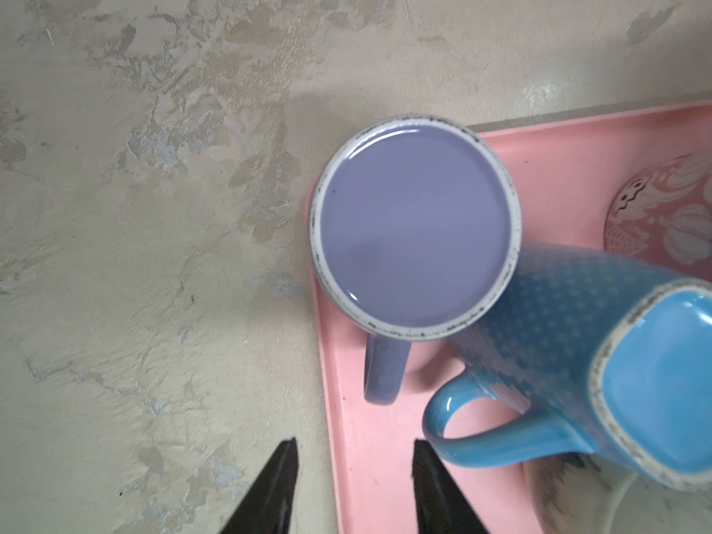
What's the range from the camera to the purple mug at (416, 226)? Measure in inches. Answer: 4.2
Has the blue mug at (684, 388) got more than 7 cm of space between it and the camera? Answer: yep
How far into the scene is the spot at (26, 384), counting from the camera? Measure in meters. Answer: 0.205
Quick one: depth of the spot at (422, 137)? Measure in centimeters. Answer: 10.4
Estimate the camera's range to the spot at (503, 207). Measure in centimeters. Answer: 10.3
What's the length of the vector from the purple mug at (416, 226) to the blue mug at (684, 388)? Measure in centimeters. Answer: 8.6
